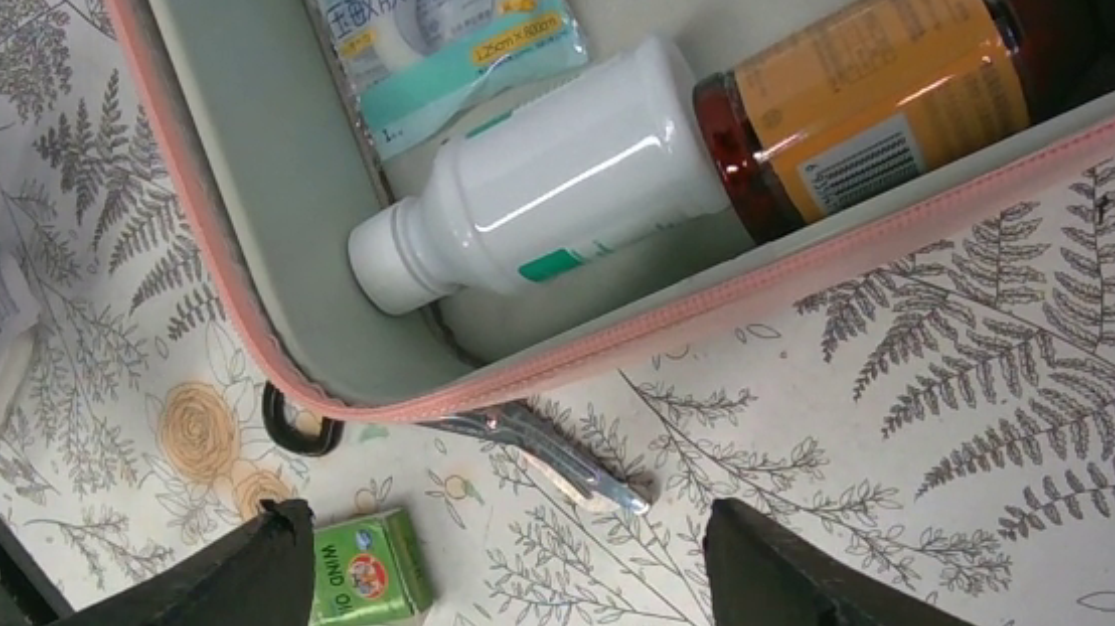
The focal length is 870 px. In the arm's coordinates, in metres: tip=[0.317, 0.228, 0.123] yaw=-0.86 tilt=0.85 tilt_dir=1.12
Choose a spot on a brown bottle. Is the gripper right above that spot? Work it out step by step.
Brown bottle: at (952, 59)
Going straight down, the gripper lands at: (680, 428)
Error right in the image ≈ 0.067 m
Error up in the image ≈ 0.084 m
Image right, in the arm's axes = (cos(yaw), sin(yaw)) = (cos(-0.86), sin(-0.86)) = (0.652, -0.758)
Image up, in the arm's axes = (-sin(yaw), cos(yaw)) = (0.758, 0.652)
Move = error right · image right + error up · image up = 0.067 · (0.652, -0.758) + 0.084 · (0.758, 0.652) = (0.107, 0.004) m
New position = tip + move = (0.317, 0.228) + (0.107, 0.004) = (0.424, 0.232) m
Distance to move = √(0.107² + 0.004²) = 0.107 m
Lined up (within 0.02 m)? 0.107 ≥ 0.02, so no
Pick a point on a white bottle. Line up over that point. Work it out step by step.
White bottle: at (578, 174)
Going straight down, the gripper lands at: (680, 428)
Error right in the image ≈ -0.012 m
Error up in the image ≈ 0.067 m
Image right, in the arm's axes = (cos(yaw), sin(yaw)) = (cos(-0.86), sin(-0.86)) = (0.652, -0.758)
Image up, in the arm's axes = (-sin(yaw), cos(yaw)) = (0.758, 0.652)
Move = error right · image right + error up · image up = -0.012 · (0.652, -0.758) + 0.067 · (0.758, 0.652) = (0.043, 0.053) m
New position = tip + move = (0.317, 0.228) + (0.043, 0.053) = (0.360, 0.281) m
Distance to move = √(0.043² + 0.053²) = 0.068 m
Lined up before the move (within 0.02 m)? 0.068 ≥ 0.02, so no
